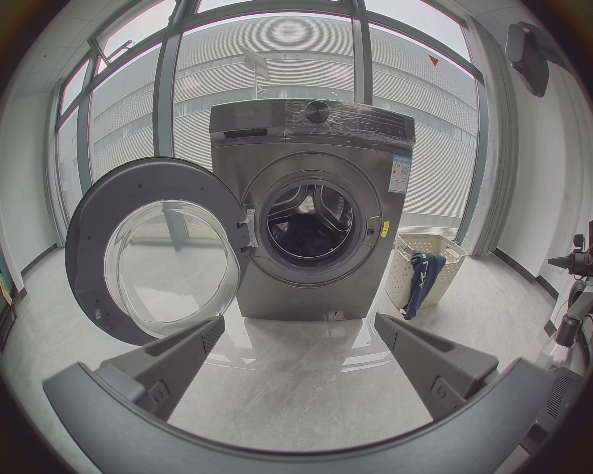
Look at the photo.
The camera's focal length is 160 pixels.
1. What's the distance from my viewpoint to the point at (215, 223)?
It's roughly 0.359 m from the lens.
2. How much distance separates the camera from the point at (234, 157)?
About 0.398 m.
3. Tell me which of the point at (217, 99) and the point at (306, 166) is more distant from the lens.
The point at (217, 99) is further.
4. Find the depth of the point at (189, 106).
Its depth is about 0.908 m.
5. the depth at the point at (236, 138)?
Looks like 0.374 m.
